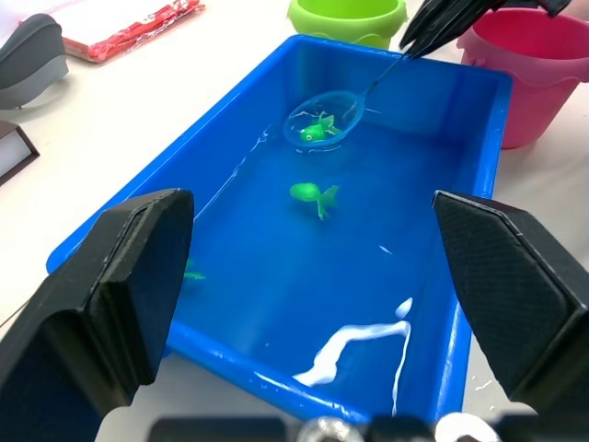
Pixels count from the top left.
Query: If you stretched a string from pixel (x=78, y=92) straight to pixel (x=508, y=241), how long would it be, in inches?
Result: 20in.
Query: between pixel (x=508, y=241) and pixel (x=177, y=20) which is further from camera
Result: Pixel (x=177, y=20).
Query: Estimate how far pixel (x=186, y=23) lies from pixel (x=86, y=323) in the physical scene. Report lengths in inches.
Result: 25in.
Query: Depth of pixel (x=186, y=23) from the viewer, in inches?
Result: 22in.
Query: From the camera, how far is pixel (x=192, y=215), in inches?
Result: 4in.
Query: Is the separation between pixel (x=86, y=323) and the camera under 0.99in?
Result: No.
